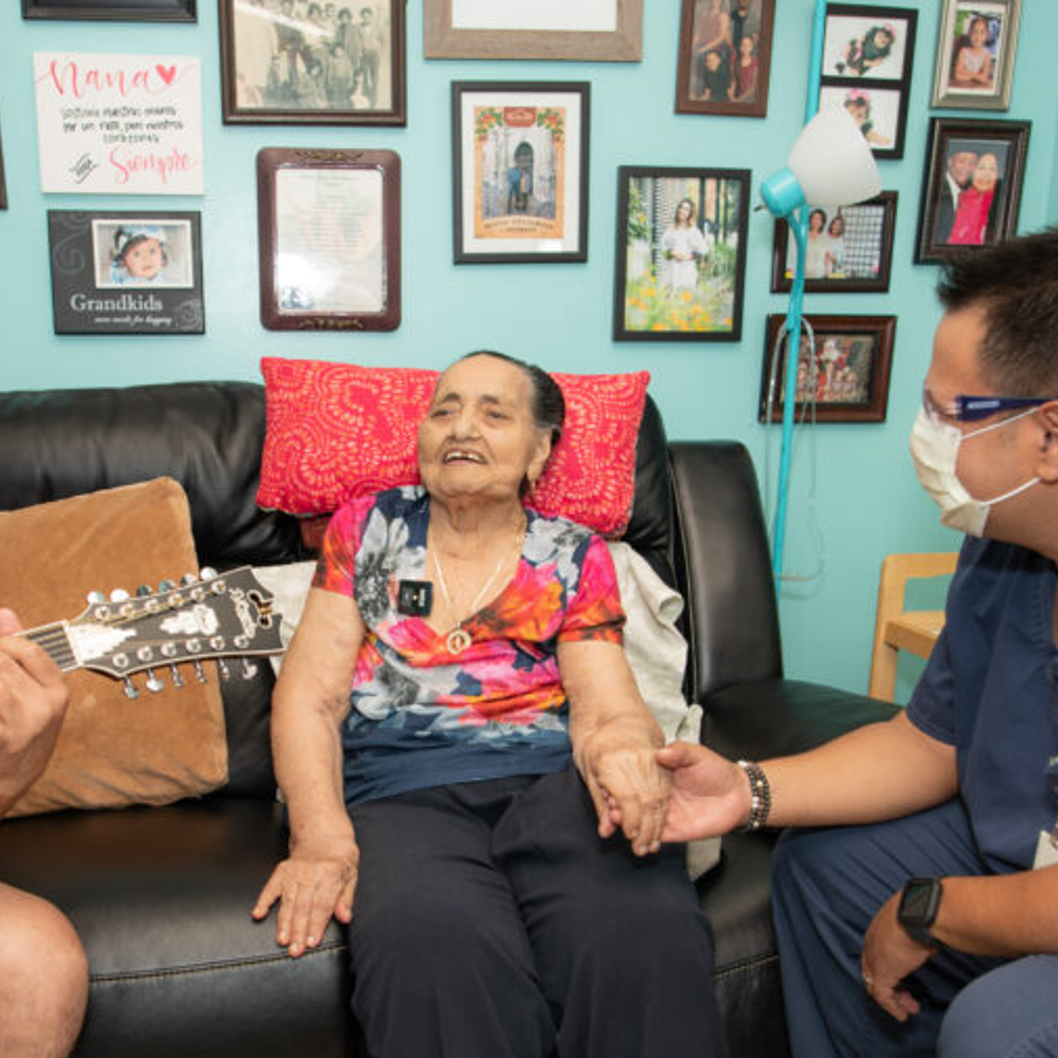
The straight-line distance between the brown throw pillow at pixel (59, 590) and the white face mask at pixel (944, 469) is 1.05m.
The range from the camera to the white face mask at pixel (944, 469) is 1.29m.
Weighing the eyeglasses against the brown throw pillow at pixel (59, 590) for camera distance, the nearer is the eyeglasses.
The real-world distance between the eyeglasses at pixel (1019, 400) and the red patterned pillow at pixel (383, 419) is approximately 0.89m.
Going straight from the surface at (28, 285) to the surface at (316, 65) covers 0.55m.
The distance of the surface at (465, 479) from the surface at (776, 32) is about 1.08m.
